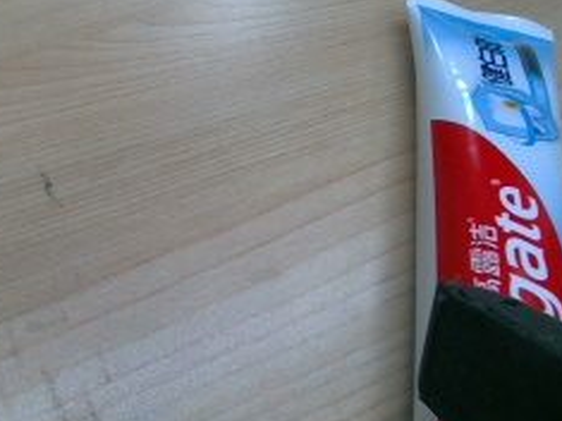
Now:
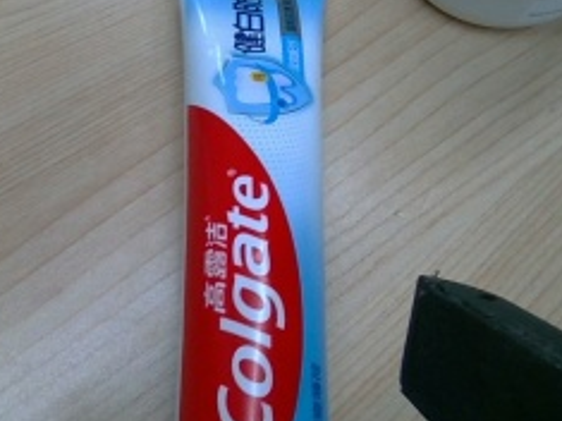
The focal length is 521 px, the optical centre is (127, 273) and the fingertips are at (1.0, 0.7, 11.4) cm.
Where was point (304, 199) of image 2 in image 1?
out of view
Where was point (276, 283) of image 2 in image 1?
[555, 289]
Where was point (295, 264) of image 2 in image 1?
out of view
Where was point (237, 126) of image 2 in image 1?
[497, 142]
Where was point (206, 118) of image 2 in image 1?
[460, 131]
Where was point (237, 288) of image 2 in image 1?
[515, 287]
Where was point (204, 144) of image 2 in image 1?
[460, 154]
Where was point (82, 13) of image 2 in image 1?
[305, 30]
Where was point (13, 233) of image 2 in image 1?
[231, 211]
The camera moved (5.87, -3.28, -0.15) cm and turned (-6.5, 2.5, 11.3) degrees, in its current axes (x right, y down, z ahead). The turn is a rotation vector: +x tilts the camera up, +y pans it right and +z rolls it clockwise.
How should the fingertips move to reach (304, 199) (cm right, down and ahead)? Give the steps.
Same point in image 1: out of view, so can't triangulate
Depth by eye ≈ 14.4 cm
Right of the camera = (x − centre x) × depth ÷ focal length = (304 − 127) × 14.4 ÷ 521 = 4.9 cm
Down from the camera = (y − centre y) × depth ÷ focal length = (199 − 273) × 14.4 ÷ 521 = -2.0 cm
From the fingertips = (right, down, depth) − fingertips = (4.9, -2.0, 14.4) − (1.0, 0.7, 11.4) = (3.9, -2.7, 3.0) cm
Between the fingers? no
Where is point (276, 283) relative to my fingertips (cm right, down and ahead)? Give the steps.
Same point in image 1: (555, 289)
Lens distortion: small
Corrected for the turn = (555, 289) rotated by (6.5, -2.5, -11.3) degrees = (512, 150)
Shift in x = 512 − 276 = 236 px
Pixels from centre = 512 − 127 = 385 px
Depth = (focal length × move right − pixels from centre × move ahead) ÷ shift = (521 × 5.87 − 385 × (-0.15)) ÷ 236 = (3058.27 − (-57.75)) ÷ 236 = 3116.02 ÷ 236 = 13.2 cm
Right of the camera = (x − centre x) × depth ÷ focal length = (276 − 127) × 13.2 ÷ 521 = 3.8 cm
Down from the camera = (y − centre y) × depth ÷ focal length = (283 − 273) × 13.2 ÷ 521 = 0.3 cm
From the fingertips = (right, down, depth) − fingertips = (3.8, 0.3, 13.2) − (1.0, 0.7, 11.4) = (2.8, -0.4, 1.8) cm
Between the fingers? no
